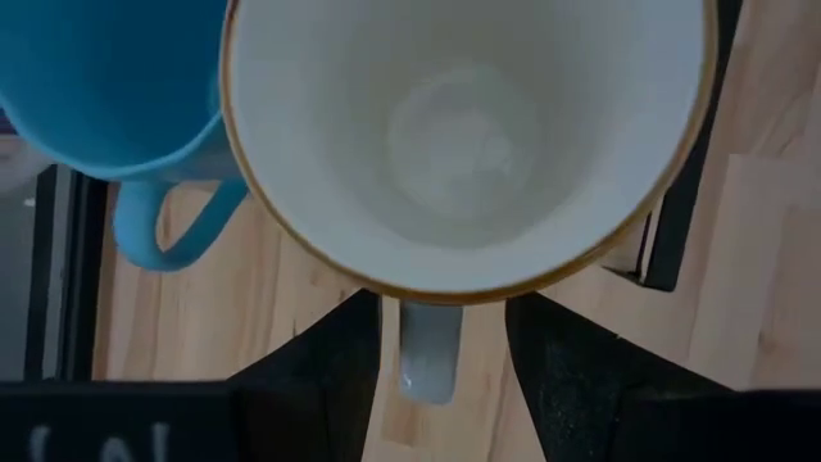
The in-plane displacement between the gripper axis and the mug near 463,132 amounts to zero centimetres right and four centimetres up.
